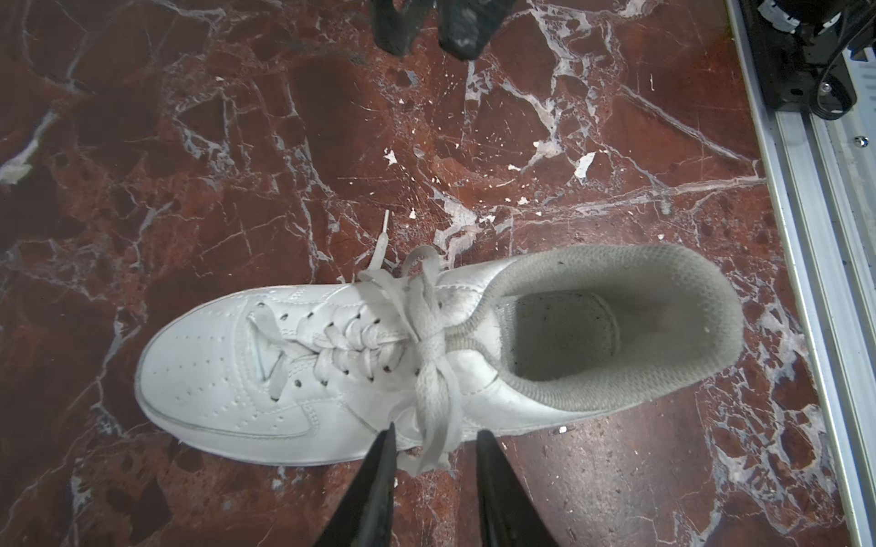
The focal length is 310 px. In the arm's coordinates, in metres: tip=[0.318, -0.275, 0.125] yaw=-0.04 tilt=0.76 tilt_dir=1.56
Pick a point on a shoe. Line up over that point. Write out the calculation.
Shoe: at (272, 361)
Where the gripper would land: (434, 441)
Gap right in the picture ≈ -0.079 m
Gap up in the picture ≈ 0.026 m
Picture right, in the arm's axes = (cos(yaw), sin(yaw)) = (cos(-0.04), sin(-0.04)) = (0.999, -0.040)
Picture up, in the arm's axes = (-sin(yaw), cos(yaw)) = (0.040, 0.999)
Move = gap right × picture right + gap up × picture up = -0.079 × (0.999, -0.040) + 0.026 × (0.040, 0.999) = (-0.078, 0.029) m
Goal = tip + move = (0.318, -0.275) + (-0.078, 0.029) = (0.240, -0.246) m
Length of the move = √((-0.078)² + 0.029²) = 0.083 m
Lined up before moving (within 0.02 m)? 0.083 ≥ 0.02, so no
